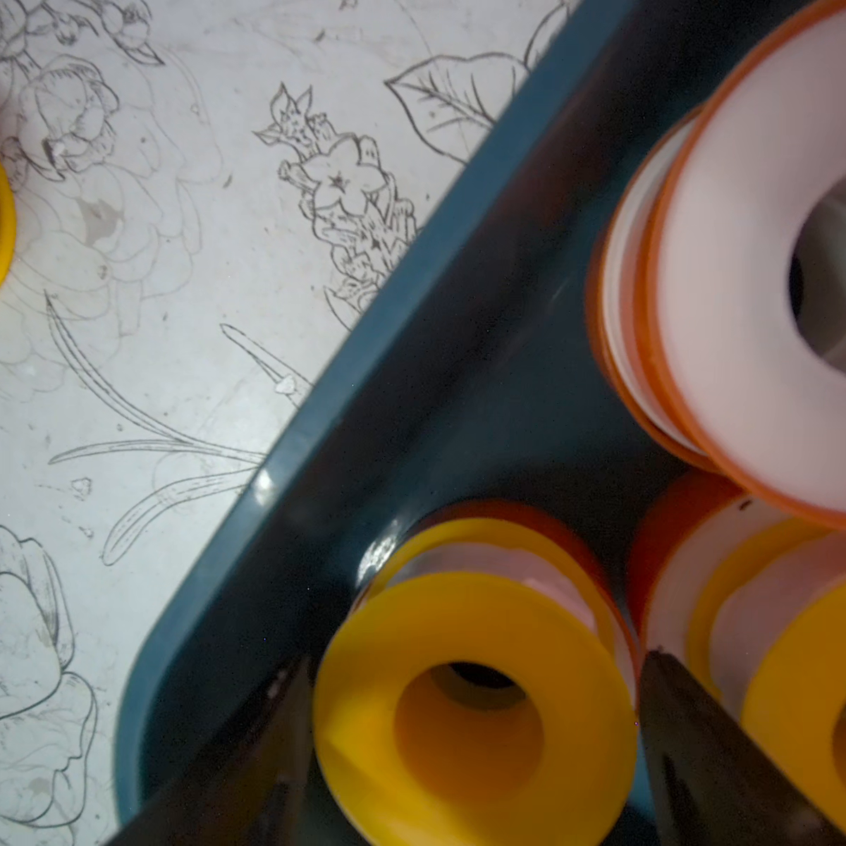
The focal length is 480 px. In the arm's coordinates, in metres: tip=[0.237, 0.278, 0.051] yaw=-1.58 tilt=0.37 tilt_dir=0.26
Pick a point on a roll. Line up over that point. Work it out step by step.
Roll: at (480, 583)
Where the gripper would land: (494, 583)
Gap right in the picture: about 0.002 m
Gap up in the picture: about 0.026 m
Picture right, in the arm's axes = (cos(yaw), sin(yaw)) = (cos(-1.58), sin(-1.58)) = (-0.009, -1.000)
Picture up, in the arm's axes = (-sin(yaw), cos(yaw)) = (1.000, -0.009)
Move = gap right * picture right + gap up * picture up = 0.002 * (-0.009, -1.000) + 0.026 * (1.000, -0.009) = (0.026, -0.002) m
Target = tip + move = (0.237, 0.278) + (0.026, -0.002) = (0.263, 0.276) m
Distance to move = sqrt(0.026^2 + (-0.002)^2) = 0.026 m
Lined up before the move (within 0.02 m)? 0.026 >= 0.02, so no
